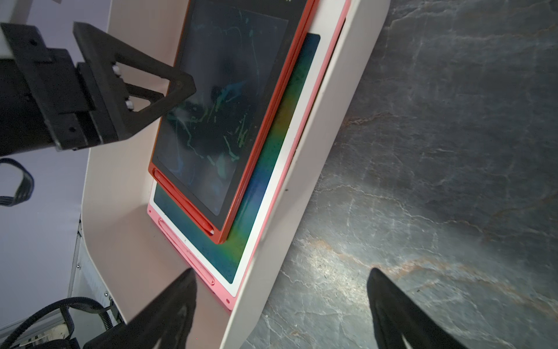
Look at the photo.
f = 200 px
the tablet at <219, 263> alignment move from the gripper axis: Left 6.5 centimeters and down 8.7 centimeters.
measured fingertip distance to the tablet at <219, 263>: 13.5 centimeters.
